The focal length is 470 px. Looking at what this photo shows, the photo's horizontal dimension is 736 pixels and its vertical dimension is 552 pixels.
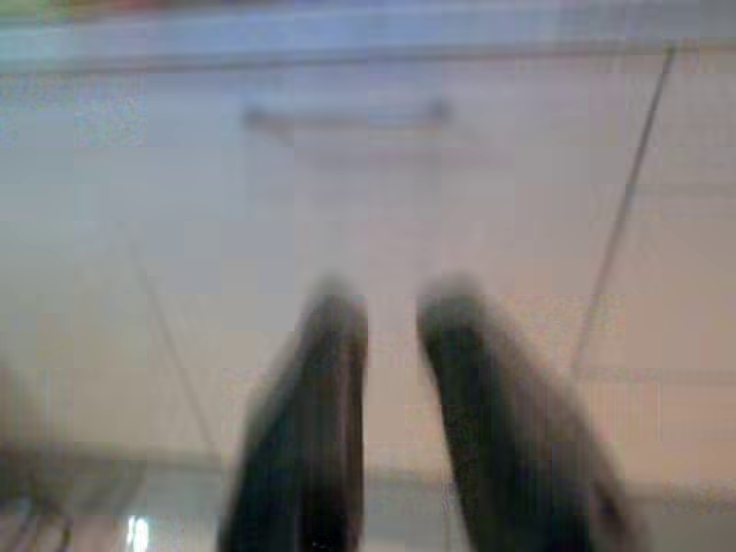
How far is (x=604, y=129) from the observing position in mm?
383

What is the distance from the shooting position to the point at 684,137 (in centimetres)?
37.9

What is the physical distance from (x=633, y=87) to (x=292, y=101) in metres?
0.28

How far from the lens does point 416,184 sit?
41.9 centimetres

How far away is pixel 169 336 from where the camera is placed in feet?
1.90

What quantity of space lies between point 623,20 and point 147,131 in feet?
1.34

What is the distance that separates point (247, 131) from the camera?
41.6cm

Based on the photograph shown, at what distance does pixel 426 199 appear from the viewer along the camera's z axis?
426 millimetres

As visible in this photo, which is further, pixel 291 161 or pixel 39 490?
pixel 39 490

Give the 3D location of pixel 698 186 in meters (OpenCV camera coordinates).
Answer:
(0.289, -0.070, 0.399)

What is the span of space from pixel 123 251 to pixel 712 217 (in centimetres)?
58.9

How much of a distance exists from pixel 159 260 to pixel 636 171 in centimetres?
48.3

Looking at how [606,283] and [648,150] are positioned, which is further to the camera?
[606,283]

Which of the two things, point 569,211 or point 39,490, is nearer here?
point 569,211

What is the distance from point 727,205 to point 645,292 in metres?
0.10

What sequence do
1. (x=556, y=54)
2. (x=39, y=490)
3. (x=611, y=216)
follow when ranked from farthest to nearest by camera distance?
(x=39, y=490) → (x=611, y=216) → (x=556, y=54)

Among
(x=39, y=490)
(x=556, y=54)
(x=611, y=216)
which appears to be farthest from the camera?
(x=39, y=490)

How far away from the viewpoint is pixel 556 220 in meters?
0.43

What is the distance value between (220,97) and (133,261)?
0.23 metres

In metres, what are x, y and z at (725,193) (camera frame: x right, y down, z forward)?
(0.312, -0.064, 0.400)

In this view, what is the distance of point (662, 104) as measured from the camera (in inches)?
14.51

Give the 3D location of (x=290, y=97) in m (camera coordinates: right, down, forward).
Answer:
(-0.064, -0.145, 0.394)

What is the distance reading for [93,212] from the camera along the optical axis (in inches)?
19.23
